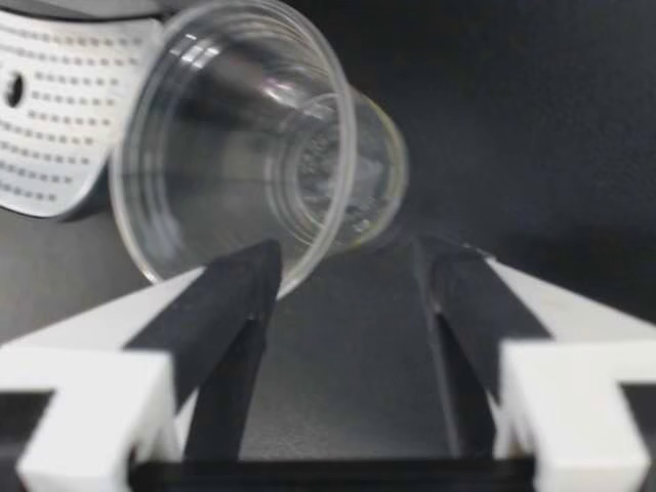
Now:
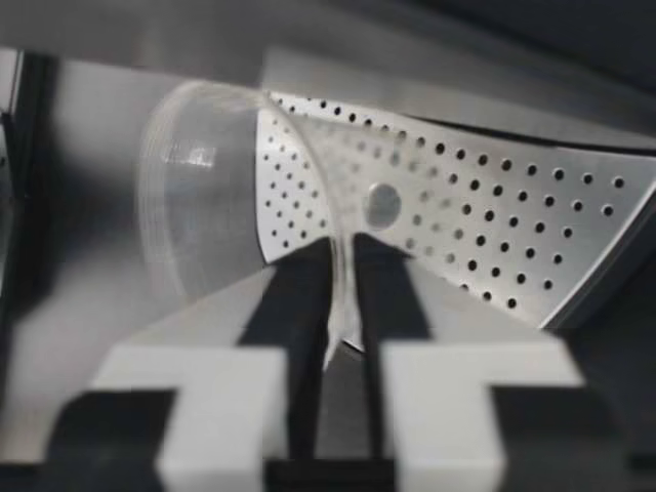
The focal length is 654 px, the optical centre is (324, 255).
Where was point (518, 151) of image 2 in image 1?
[84, 28]
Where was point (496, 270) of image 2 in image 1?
[82, 119]
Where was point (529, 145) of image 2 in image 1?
[90, 22]
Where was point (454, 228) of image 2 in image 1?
[54, 93]
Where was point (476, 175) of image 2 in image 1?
[63, 51]
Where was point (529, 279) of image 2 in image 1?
[96, 119]
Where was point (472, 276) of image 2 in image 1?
[65, 126]
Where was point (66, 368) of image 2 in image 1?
out of view
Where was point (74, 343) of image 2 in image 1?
out of view
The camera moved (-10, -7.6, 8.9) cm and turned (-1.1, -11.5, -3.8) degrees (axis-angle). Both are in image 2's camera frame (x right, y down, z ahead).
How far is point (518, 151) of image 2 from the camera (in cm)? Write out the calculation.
Same point in image 1: (84, 28)
Lens distortion: small
With the camera's turn undone = (84, 28) rotated by (1.1, 11.5, 3.8) degrees = (238, 15)
Parallax in x = 238 - 518 = -280 px
Pixels from centre = 238 - 324 = -86 px
Depth = (focal length × move right - pixels from centre × move ahead) / parallax = (654 × (-10) - (-86) × 8.9) / (-280) = (-6540 - (-765.4)) / (-280) = -5774.6 / (-280) = 20.6 cm
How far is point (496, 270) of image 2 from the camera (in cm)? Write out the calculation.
Same point in image 1: (82, 119)
Lens distortion: small
With the camera's turn undone = (82, 119) rotated by (1.1, 11.5, 3.8) degrees = (231, 102)
Parallax in x = 231 - 496 = -265 px
Pixels from centre = 231 - 324 = -93 px
Depth = (focal length × move right - pixels from centre × move ahead) / parallax = (654 × (-10) - (-93) × 8.9) / (-265) = (-6540 - (-827.7)) / (-265) = -5712.3 / (-265) = 21.6 cm
